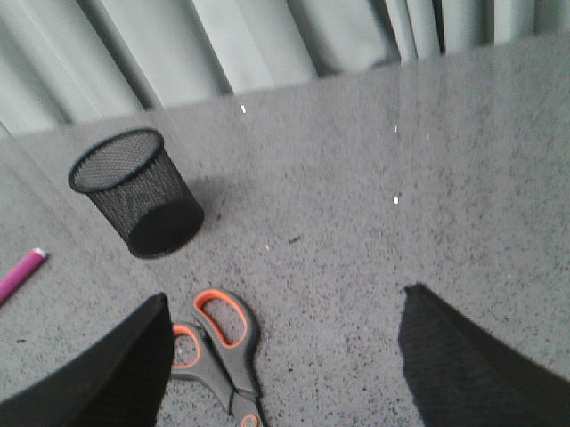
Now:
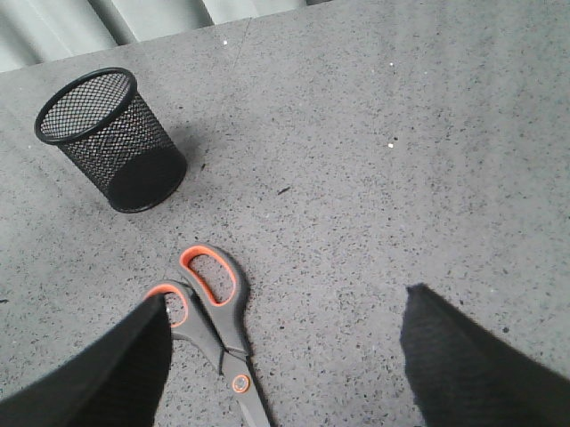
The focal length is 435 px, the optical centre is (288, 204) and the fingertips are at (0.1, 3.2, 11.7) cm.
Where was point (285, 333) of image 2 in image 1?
[294, 375]
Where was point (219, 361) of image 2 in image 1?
[229, 402]
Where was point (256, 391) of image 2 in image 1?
out of view
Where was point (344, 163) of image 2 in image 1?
[352, 215]
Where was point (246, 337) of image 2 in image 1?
[256, 378]
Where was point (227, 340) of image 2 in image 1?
[237, 380]
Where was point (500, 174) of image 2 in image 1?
[499, 228]
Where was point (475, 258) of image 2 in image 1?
[476, 305]
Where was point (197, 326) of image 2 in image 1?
[208, 366]
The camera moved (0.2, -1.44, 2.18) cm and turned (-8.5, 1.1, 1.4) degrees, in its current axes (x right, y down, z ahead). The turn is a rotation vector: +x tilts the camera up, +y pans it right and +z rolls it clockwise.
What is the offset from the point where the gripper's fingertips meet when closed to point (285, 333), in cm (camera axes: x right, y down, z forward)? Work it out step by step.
Same point in image 1: (294, 375)
Lens distortion: small
Without the rotation = (294, 375) rotated by (8.5, -1.1, -1.4) degrees = (289, 304)
Parallax in y = 304 - 333 = -29 px
Pixels from centre = 304 - 204 = 100 px
Depth = (focal length * move down - pixels from centre * move ahead) / parallax = (435 * (-1.44) - 100 * 2.18) / (-29) = (-626.4 - 218) / (-29) = -844.4 / (-29) = 29.1 cm
Right of the camera = (x - centre x) * depth / focal length = (285 - 288) * 29.1 / 435 = -0.2 cm
Down from the camera = (y - centre y) * depth / focal length = (333 - 204) * 29.1 / 435 = 8.6 cm
From the fingertips = (right, down, depth) - fingertips = (-0.2, 8.6, 29.1) - (0.1, 3.2, 11.7) = (-0.3, 5.4, 17.4) cm
Between the fingers? no
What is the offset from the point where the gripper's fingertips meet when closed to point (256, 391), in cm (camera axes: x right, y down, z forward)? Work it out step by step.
Same point in image 1: out of view, so can't triangulate
Estimated depth ≈ 25.9 cm
Right of the camera = (x - centre x) * depth / focal length = (256 - 288) * 25.9 / 435 = -1.9 cm
Down from the camera = (y - centre y) * depth / focal length = (391 - 204) * 25.9 / 435 = 11.1 cm
From the fingertips = (right, down, depth) - fingertips = (-1.9, 11.1, 25.9) - (0.1, 3.2, 11.7) = (-2.0, 7.9, 14.2) cm
Between the fingers? no
